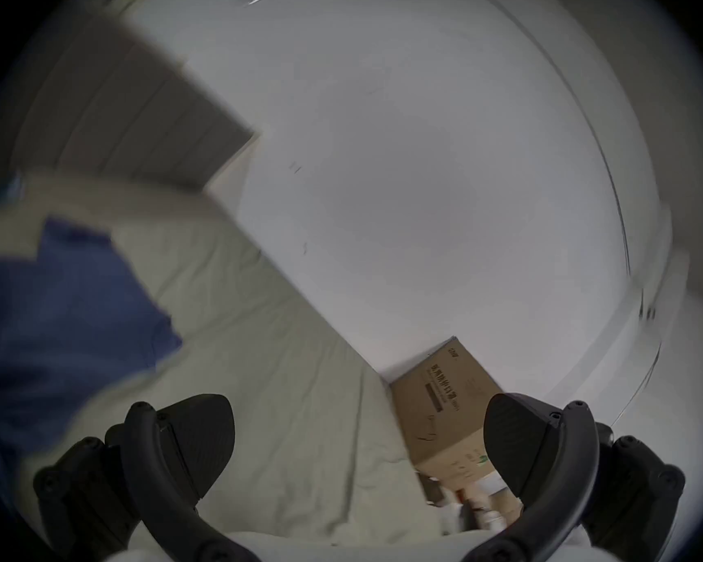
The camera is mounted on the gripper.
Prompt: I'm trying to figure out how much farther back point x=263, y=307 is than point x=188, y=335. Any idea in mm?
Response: about 343 millimeters

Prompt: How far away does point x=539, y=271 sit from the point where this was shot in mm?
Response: about 1150 millimeters

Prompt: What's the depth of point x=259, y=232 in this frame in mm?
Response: about 1052 millimeters

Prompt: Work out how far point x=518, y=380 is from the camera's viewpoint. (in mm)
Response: about 1319 millimeters

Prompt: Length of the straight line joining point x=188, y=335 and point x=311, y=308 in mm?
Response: about 760 millimeters

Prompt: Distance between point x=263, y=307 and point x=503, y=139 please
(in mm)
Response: about 1490 millimeters

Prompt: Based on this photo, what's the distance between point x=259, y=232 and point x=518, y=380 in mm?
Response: about 1955 millimeters

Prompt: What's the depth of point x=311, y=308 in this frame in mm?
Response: about 1123 millimeters

